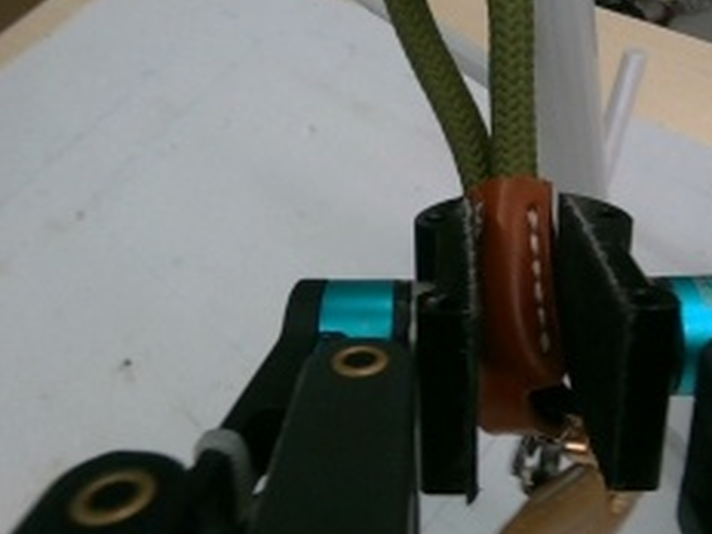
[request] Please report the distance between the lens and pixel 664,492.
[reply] I'd say 228 mm.
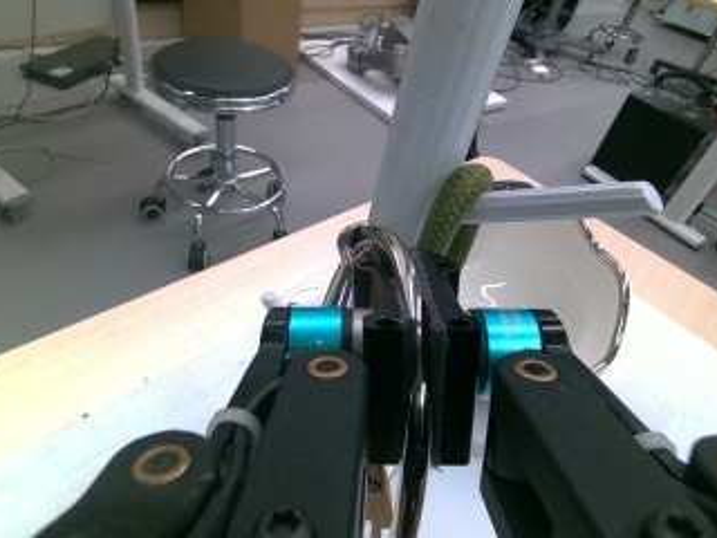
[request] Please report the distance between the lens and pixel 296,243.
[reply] I'd say 426 mm.
